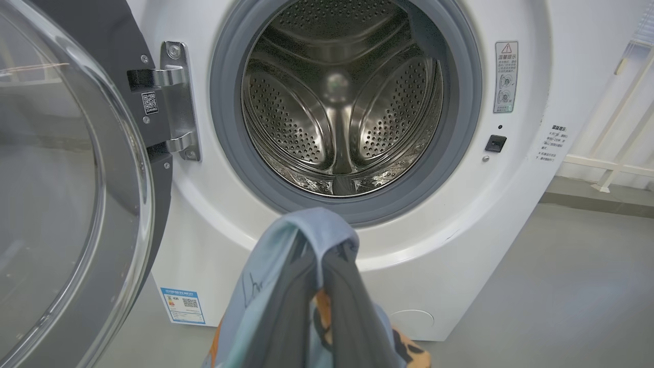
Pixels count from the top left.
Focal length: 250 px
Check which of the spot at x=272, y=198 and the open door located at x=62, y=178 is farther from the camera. The spot at x=272, y=198
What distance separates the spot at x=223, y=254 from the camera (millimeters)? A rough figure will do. 386 millimeters
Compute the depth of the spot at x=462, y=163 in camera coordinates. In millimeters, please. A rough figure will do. 335 millimeters
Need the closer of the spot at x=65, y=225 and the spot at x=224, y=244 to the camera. The spot at x=65, y=225
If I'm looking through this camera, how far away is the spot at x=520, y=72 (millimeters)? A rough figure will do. 274 millimeters
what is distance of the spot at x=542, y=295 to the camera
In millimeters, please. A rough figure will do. 688 millimeters
